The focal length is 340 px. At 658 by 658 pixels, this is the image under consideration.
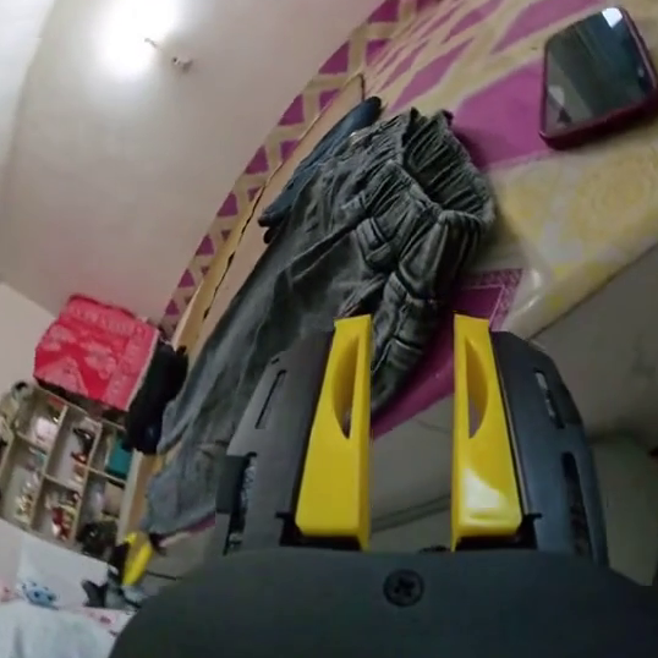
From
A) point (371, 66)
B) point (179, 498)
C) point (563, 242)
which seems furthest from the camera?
point (371, 66)

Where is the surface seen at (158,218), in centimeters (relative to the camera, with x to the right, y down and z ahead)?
(-132.7, -80.5, 244.4)

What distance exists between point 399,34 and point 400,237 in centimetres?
180.9

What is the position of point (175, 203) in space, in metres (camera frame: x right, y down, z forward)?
(-1.151, -0.878, 2.352)

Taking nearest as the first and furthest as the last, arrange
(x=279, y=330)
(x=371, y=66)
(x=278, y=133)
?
(x=279, y=330) → (x=371, y=66) → (x=278, y=133)

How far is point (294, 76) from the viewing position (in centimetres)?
171.6

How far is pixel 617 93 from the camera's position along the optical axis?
13.5 centimetres

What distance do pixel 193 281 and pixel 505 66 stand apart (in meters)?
2.872

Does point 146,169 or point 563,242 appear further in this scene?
point 146,169

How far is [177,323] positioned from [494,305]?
131.62 inches

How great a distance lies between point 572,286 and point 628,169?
0.082m

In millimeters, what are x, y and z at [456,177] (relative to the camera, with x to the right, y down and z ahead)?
(101, -126, 255)

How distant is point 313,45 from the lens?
1.585 m

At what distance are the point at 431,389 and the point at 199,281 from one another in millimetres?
2907

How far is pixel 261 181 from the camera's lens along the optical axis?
2.184m

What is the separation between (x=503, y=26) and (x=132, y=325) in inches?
136.96

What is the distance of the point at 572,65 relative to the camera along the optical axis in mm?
175

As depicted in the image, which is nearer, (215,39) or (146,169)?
(215,39)

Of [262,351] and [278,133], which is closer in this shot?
[262,351]

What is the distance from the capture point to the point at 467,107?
1.078 ft

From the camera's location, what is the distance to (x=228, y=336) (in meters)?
0.747

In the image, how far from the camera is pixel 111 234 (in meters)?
2.552

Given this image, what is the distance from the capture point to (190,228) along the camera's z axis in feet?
8.176
